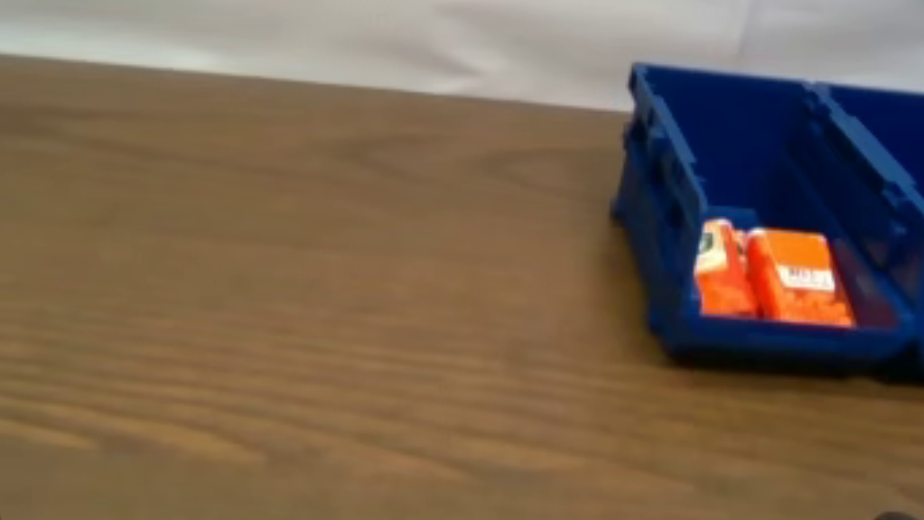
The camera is 24.2 cm above the tabletop.
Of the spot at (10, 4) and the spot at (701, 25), the spot at (701, 25) is higher.
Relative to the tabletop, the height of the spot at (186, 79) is 0.0 cm.
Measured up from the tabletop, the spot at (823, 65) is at 5.1 cm.
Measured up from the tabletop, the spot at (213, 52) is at 1.7 cm.
